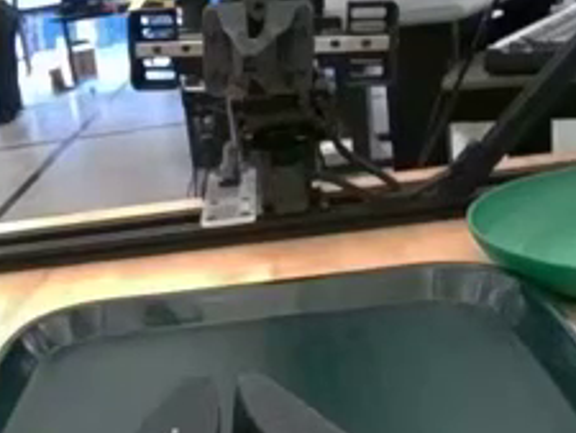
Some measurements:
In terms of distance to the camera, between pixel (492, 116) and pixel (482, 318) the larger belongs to pixel (492, 116).
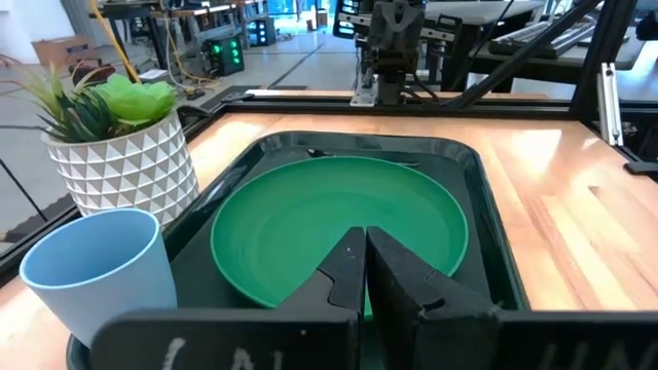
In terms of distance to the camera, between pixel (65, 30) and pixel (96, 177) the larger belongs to pixel (65, 30).
